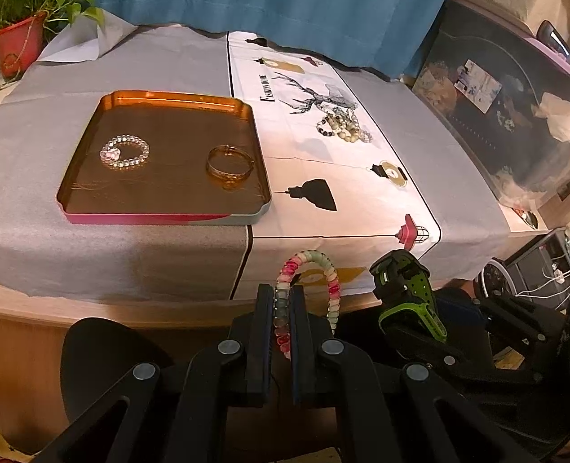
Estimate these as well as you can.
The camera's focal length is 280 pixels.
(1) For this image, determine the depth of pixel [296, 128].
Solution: 450 millimetres
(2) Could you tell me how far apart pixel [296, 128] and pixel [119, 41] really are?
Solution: 519 millimetres
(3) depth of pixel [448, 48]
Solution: 650 millimetres
